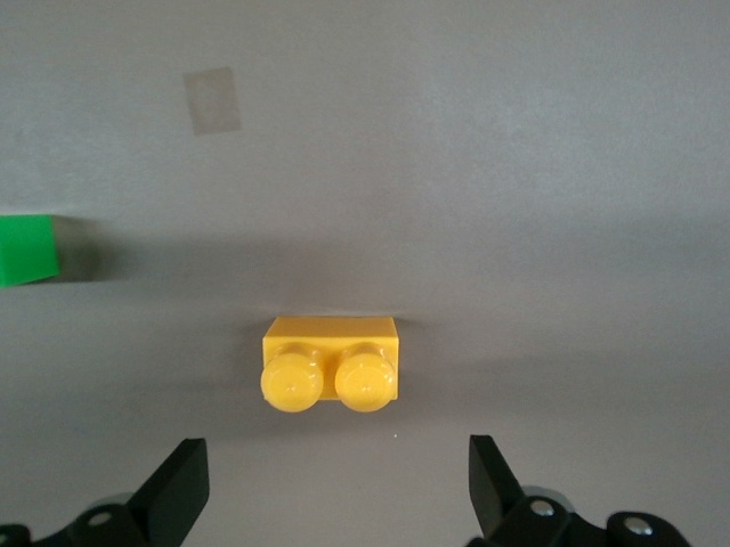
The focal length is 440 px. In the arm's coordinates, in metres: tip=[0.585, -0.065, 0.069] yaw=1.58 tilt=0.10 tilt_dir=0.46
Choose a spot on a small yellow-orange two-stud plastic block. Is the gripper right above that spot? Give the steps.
Small yellow-orange two-stud plastic block: pixel (317, 358)
Going straight down, the gripper lands at: (341, 410)
Gap right in the picture ≈ -0.010 m
Gap up in the picture ≈ 0.021 m
Picture right, in the arm's axes = (cos(yaw), sin(yaw)) = (cos(1.58), sin(1.58)) = (-0.009, 1.000)
Picture up, in the arm's axes = (-sin(yaw), cos(yaw)) = (-1.000, -0.009)
Move = gap right × picture right + gap up × picture up = -0.010 × (-0.009, 1.000) + 0.021 × (-1.000, -0.009) = (-0.021, -0.010) m
New position = tip + move = (0.585, -0.065) + (-0.021, -0.010) = (0.564, -0.075) m
Length of the move = √((-0.021)² + (-0.010)²) = 0.023 m
Lined up (within 0.02 m)? 0.023 ≥ 0.02, so no
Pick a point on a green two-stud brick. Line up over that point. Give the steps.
Green two-stud brick: pixel (29, 256)
Going straight down, the gripper lands at: (341, 410)
Gap right in the picture ≈ -0.143 m
Gap up in the picture ≈ 0.068 m
Picture right, in the arm's axes = (cos(yaw), sin(yaw)) = (cos(1.58), sin(1.58)) = (-0.009, 1.000)
Picture up, in the arm's axes = (-sin(yaw), cos(yaw)) = (-1.000, -0.009)
Move = gap right × picture right + gap up × picture up = -0.143 × (-0.009, 1.000) + 0.068 × (-1.000, -0.009) = (-0.067, -0.144) m
New position = tip + move = (0.585, -0.065) + (-0.067, -0.144) = (0.518, -0.209) m
Length of the move = √((-0.067)² + (-0.144)²) = 0.159 m
Already lined up (within 0.02 m)? 0.159 ≥ 0.02, so no
